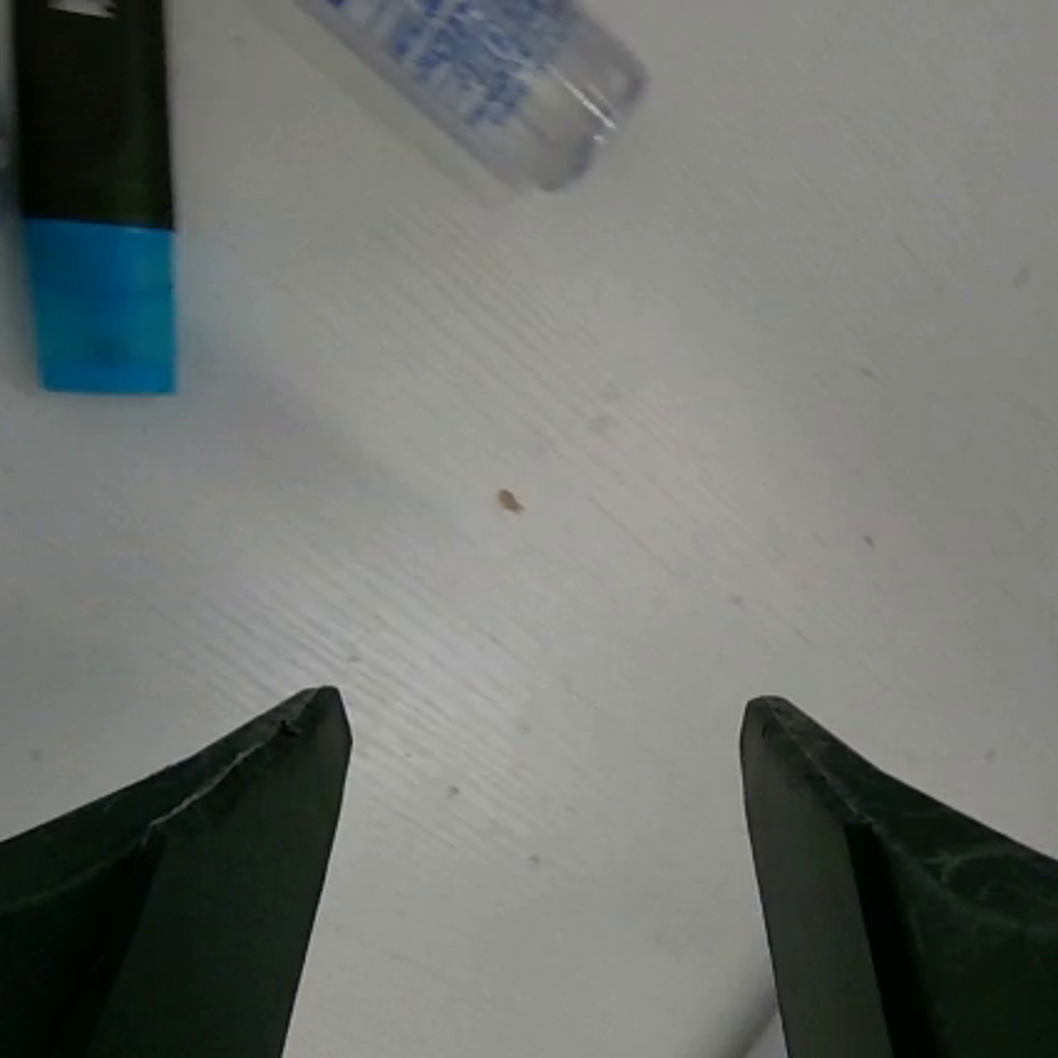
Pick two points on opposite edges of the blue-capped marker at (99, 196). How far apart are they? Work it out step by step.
Actual size ≈ 2.7 cm
Opposite edges: (20, 200), (172, 193)
Size in pixels = √((172 - 20)² + (200 - 193)²) = 152 px
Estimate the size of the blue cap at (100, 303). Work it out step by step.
Actual size ≈ 3.1 cm
Opposite edges: (100, 224), (100, 391)
Size in pixels = 391 - 224 = 167 px
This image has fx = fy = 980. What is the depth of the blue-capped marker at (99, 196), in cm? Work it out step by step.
Depth = focal length · actual size / size in pixels = 980 · 2.7 / 152 = 17.4 cm
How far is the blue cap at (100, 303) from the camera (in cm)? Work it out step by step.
Depth = focal length · actual size / size in pixels = 980 · 3.1 / 167 = 18.2 cm
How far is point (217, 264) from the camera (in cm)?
20.3
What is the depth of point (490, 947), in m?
0.28
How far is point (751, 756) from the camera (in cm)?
14.0
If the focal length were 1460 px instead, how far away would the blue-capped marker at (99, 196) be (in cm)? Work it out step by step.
Depth = focal length · actual size / size in pixels = 1460 · 2.7 / 152 = 25.9 cm
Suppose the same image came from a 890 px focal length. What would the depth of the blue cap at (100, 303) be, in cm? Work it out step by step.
Depth = focal length · actual size / size in pixels = 890 · 3.1 / 167 = 16.5 cm
